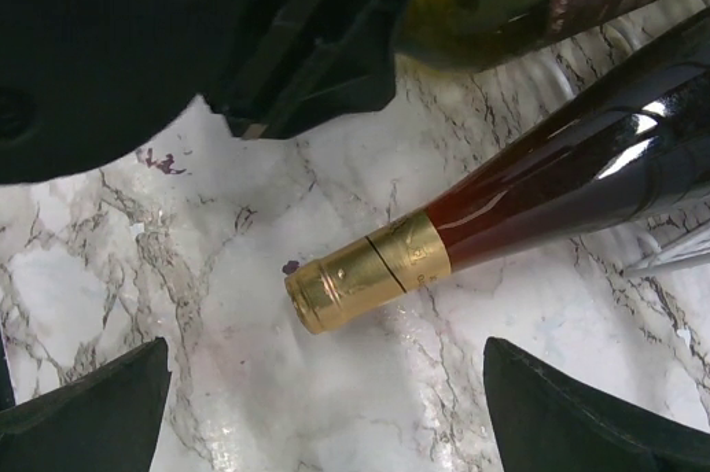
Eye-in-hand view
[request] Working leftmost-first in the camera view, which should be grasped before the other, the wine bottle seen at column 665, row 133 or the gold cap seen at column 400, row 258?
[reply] The gold cap.
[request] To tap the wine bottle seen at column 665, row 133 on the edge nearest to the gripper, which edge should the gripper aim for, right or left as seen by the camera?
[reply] Left.
